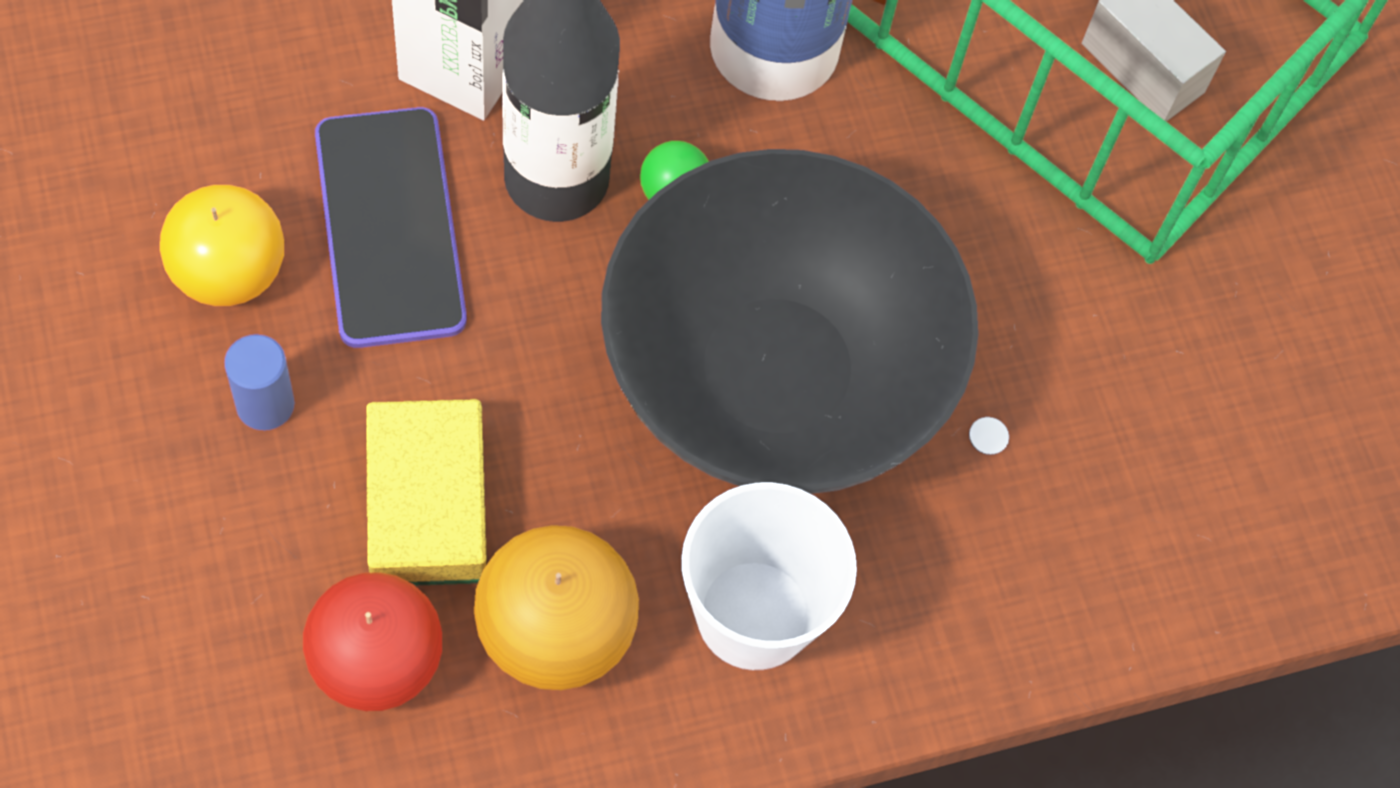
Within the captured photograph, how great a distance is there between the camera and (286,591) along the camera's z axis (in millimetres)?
1203

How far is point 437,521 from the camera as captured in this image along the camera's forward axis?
1190 mm

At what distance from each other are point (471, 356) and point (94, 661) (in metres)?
0.26

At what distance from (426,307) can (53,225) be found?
0.21 m

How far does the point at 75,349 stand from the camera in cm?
125.0

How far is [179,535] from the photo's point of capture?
1212 millimetres

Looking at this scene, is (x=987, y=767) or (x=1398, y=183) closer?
(x=1398, y=183)

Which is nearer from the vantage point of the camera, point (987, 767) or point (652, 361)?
point (652, 361)

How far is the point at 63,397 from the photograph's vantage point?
1.24 meters

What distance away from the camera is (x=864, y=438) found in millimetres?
1246

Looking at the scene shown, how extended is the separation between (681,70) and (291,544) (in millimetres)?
361

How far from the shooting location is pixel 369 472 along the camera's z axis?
119.9cm

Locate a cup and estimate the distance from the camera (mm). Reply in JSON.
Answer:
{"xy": [766, 573], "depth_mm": 1223}

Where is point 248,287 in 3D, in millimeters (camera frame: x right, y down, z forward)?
(-239, -56, 1233)

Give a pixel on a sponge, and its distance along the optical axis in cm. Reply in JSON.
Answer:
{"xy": [426, 491], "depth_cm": 119.6}

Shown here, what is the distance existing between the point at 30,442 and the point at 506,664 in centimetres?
29.0

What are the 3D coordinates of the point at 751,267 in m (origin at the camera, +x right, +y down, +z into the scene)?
(0.029, -0.070, 1.289)

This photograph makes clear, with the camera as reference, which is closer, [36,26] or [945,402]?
[945,402]

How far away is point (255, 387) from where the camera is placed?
3.898ft
